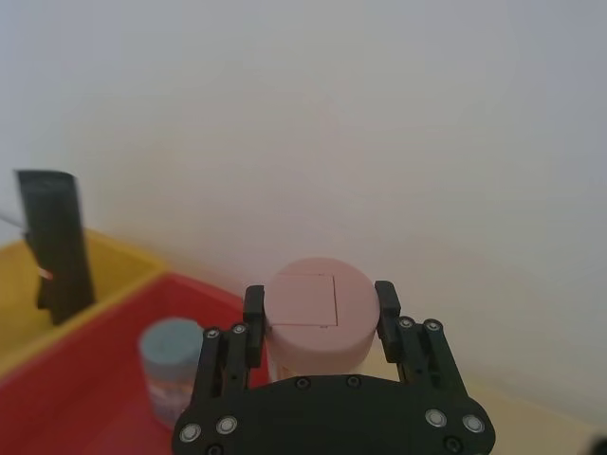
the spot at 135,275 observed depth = 42.4 cm
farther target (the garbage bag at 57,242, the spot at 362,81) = the garbage bag at 57,242
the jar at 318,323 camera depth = 15.3 cm
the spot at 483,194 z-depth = 24.9 cm
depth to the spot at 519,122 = 22.1 cm
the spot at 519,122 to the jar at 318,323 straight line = 17.3 cm
